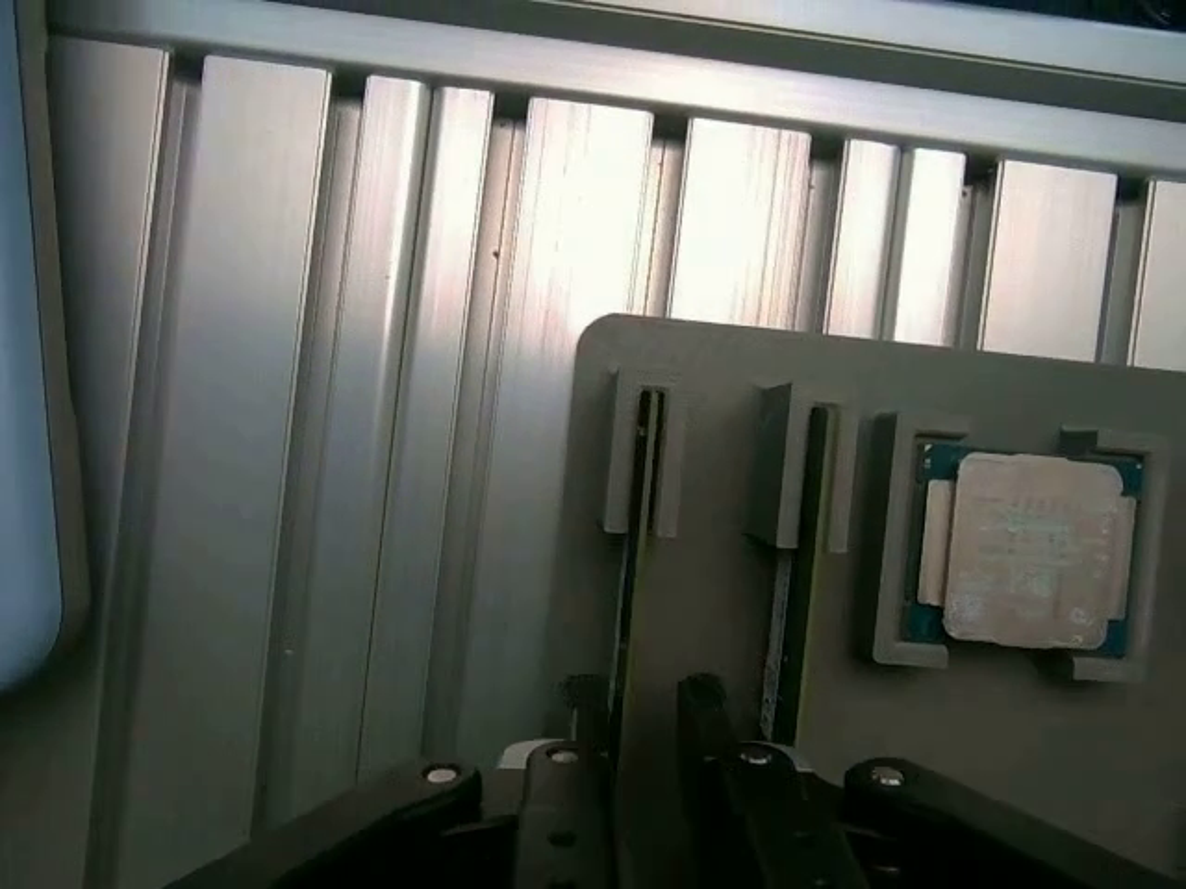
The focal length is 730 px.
Prompt: How far is the ram near [636, 538] from where the picture was taken?
a) 6 inches
b) 10 inches
Response: a)

Prompt: Could a parallel gripper set to 3.8 inches close around the square processor near [1033, 550]?
a) Yes
b) No
Response: a)

Prompt: How far is the grey holder near [725, 382] from me, looking through this camera?
a) 13 inches
b) 7 inches
Response: b)

